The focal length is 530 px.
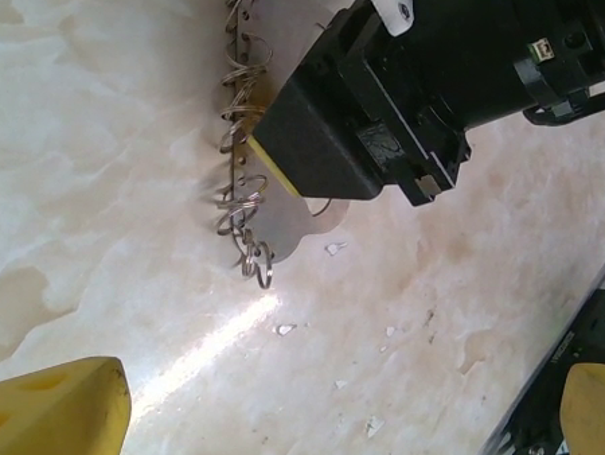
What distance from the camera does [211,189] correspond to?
0.25m

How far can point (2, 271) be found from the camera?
0.20 metres

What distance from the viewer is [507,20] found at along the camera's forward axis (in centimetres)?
15.5

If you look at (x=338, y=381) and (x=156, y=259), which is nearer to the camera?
(x=156, y=259)

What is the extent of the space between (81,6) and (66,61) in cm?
2.3

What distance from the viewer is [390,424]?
337mm

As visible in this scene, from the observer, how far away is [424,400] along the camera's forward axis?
358mm

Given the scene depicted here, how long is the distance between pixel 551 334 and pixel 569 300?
4.3 cm

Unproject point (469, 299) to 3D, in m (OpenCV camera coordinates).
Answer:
(0.123, 0.053, 0.385)

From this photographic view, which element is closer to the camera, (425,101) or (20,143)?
(425,101)

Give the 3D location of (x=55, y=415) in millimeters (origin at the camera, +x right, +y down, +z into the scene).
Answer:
(-34, 26, 78)

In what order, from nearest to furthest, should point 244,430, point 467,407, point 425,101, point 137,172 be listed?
point 425,101
point 137,172
point 244,430
point 467,407

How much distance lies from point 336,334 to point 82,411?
0.750 feet

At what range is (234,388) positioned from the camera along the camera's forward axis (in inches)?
10.44

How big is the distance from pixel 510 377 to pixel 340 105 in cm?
32.5

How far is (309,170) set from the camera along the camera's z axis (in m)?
0.21

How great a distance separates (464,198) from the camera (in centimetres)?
37.5

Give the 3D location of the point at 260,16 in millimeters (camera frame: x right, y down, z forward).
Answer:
(-21, -105, 260)

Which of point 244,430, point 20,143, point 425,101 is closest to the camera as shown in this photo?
point 425,101

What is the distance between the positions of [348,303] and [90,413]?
23.1 cm

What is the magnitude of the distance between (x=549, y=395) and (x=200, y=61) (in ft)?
1.29

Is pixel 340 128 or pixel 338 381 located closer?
pixel 340 128

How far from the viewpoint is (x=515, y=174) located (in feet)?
1.37
